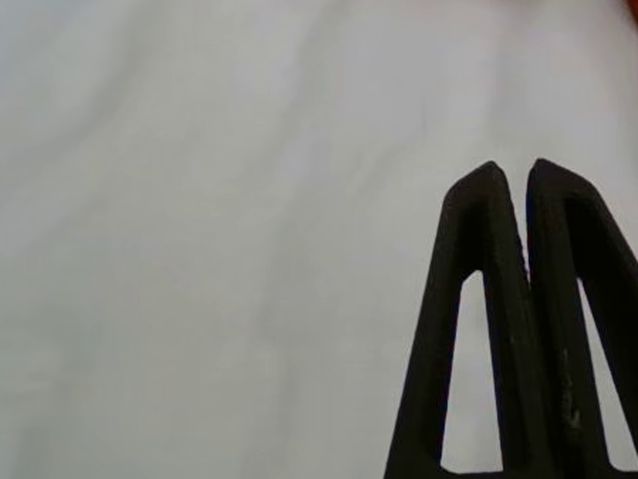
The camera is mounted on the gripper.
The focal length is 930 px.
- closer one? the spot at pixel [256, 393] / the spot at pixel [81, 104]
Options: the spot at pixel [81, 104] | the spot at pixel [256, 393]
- the spot at pixel [256, 393]
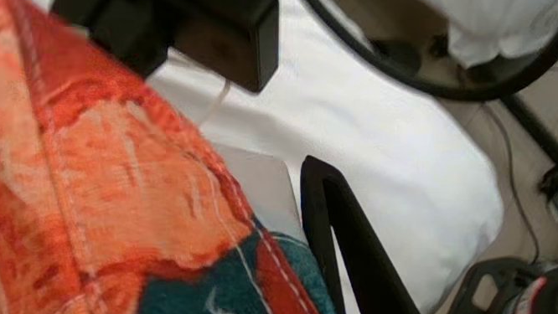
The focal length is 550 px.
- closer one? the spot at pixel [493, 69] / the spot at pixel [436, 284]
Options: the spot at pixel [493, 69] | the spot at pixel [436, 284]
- the spot at pixel [436, 284]
